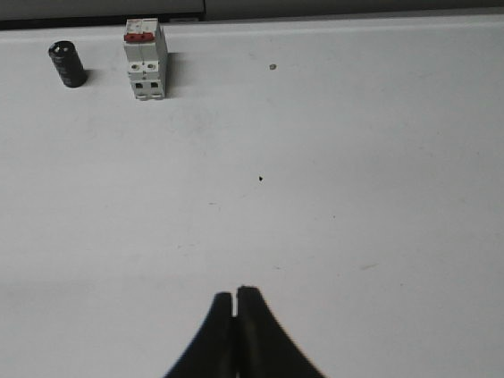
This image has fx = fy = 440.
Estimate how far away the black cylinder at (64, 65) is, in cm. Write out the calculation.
Actual size ≈ 2.7 cm
Edge pixels: (57, 69), (79, 58)
Size in pixels = √((79 - 57)² + (69 - 58)²) = 25 px
Distance = focal length × actual size / size in pixels = 440 × 2.7 / 25 = 47.5 cm
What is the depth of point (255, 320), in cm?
9.5
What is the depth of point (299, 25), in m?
0.59
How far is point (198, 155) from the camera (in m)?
0.48
